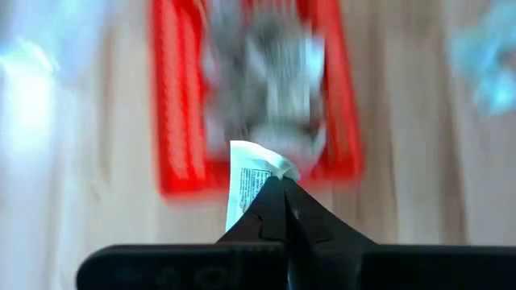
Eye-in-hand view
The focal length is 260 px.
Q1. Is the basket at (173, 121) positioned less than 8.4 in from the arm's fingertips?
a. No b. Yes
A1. b

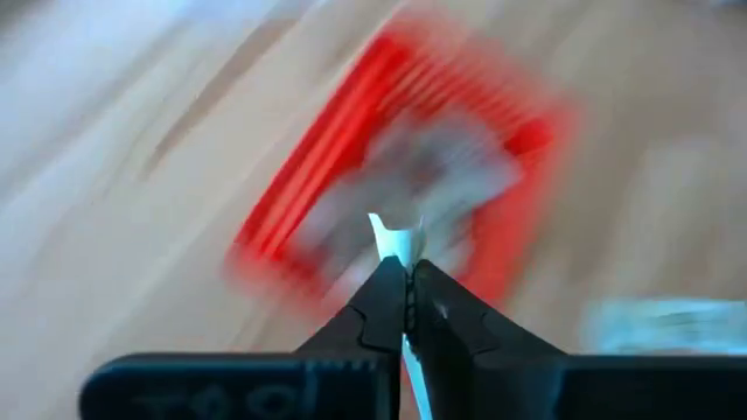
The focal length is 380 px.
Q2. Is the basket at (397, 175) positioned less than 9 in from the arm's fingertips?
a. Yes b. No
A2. a

